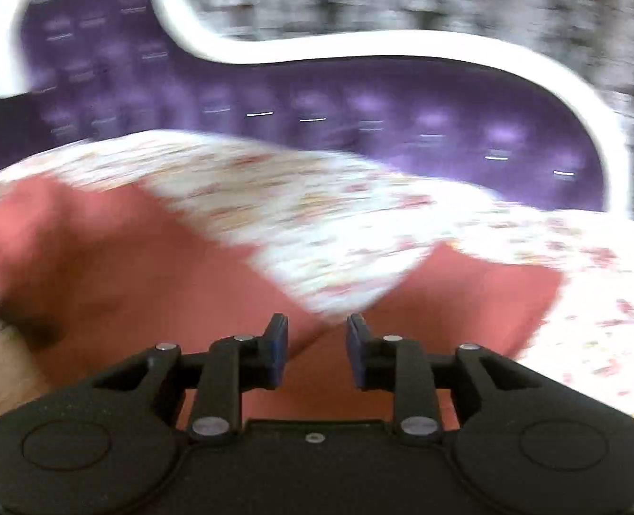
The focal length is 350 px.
**what's the gap in depth from the point at column 523, row 487 to the point at column 103, row 142
No need to be exact.**
574 mm

**the depth at the point at column 500, row 251? No need to be exact.**
346 mm

**Work out how far the point at column 485, row 362 is from the camera's viewpoint. No need to be exact.**
82 mm

**Straight-line distance, the point at column 132, row 327 to the point at column 500, row 251? No need to be exact.**
358 mm

